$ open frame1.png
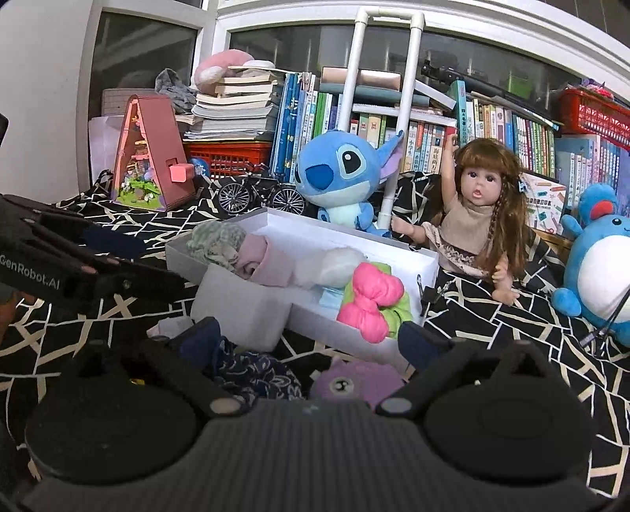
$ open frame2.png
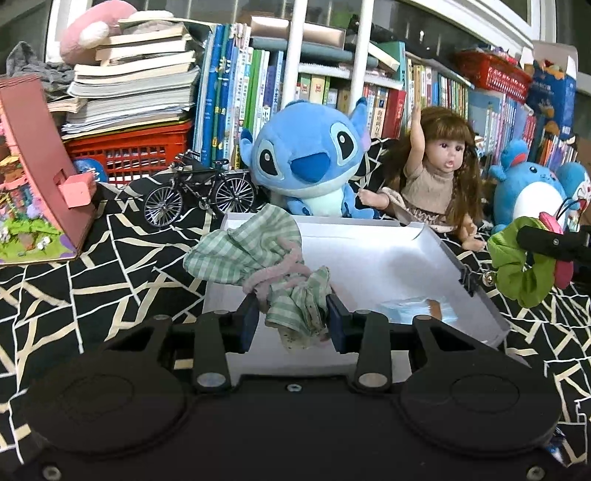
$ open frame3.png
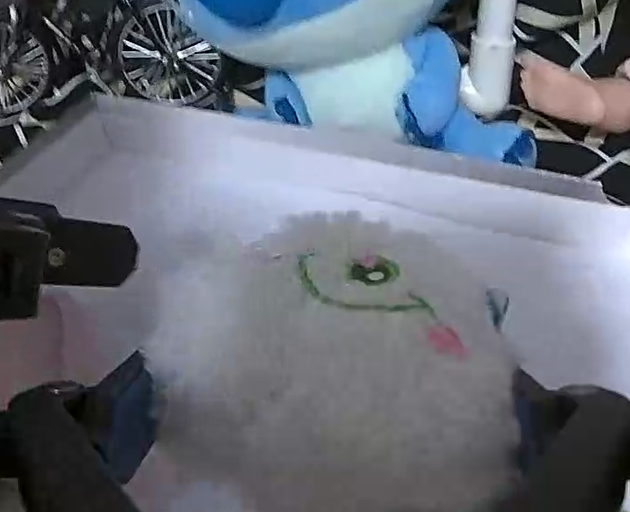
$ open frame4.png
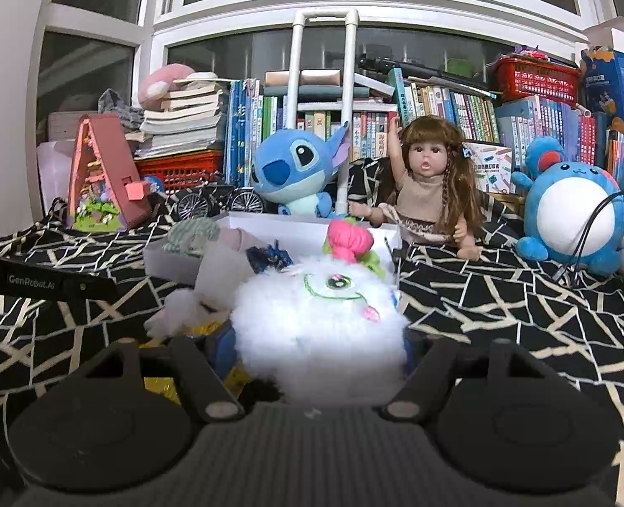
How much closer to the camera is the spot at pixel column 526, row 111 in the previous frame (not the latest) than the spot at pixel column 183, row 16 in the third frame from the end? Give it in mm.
134 mm
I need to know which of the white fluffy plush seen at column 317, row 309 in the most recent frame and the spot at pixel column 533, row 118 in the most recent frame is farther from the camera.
the spot at pixel column 533, row 118 in the most recent frame
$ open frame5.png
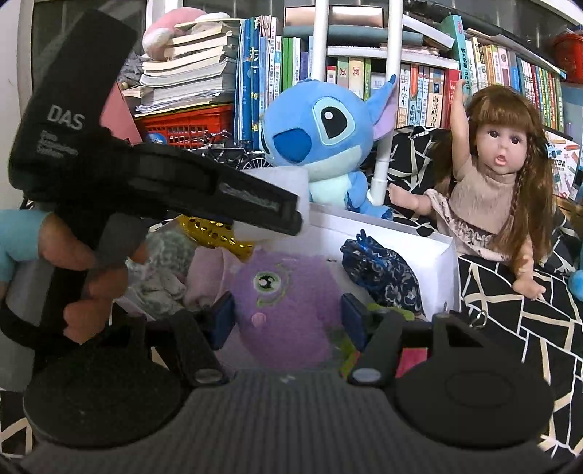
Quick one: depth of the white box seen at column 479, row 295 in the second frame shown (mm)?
about 268 mm
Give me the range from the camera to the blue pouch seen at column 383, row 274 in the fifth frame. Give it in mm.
about 187 mm
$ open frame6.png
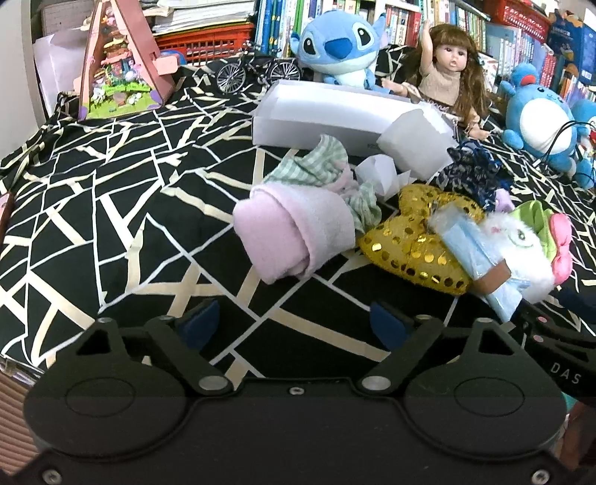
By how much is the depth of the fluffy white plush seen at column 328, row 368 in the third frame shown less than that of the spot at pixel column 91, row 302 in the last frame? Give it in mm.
30 mm
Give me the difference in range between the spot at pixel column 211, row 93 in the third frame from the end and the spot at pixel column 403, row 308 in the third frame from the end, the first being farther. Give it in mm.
about 279 mm
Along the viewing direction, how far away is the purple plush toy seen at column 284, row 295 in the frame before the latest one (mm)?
about 123 mm
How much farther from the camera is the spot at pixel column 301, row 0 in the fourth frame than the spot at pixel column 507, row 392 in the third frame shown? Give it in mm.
528 mm
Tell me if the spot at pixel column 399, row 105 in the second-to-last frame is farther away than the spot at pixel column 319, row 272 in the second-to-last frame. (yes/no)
yes
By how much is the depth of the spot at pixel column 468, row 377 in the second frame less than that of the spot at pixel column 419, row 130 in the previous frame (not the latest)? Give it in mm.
287 mm
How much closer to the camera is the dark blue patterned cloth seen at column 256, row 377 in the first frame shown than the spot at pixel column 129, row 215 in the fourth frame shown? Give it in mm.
396 mm
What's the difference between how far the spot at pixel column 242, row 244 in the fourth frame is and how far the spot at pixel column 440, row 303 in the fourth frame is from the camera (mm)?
about 48 mm
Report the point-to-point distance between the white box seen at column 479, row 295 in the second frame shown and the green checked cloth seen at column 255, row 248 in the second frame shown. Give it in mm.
about 281 mm
